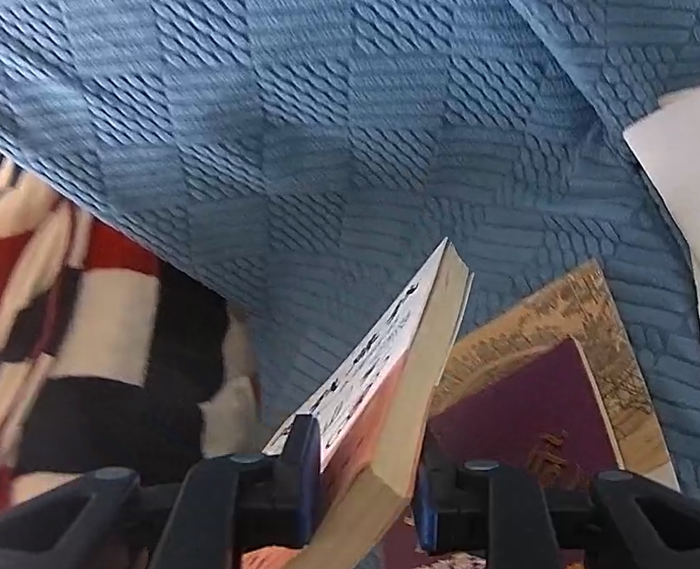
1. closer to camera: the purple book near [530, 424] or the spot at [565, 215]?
The purple book near [530, 424], it seems.
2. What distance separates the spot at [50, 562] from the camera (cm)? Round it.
I'd estimate 6 centimeters.
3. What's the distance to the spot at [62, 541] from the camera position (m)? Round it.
0.07 meters or so.
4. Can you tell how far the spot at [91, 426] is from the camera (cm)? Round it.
The depth is 44 centimeters.
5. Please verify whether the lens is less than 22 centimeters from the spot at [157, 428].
No.
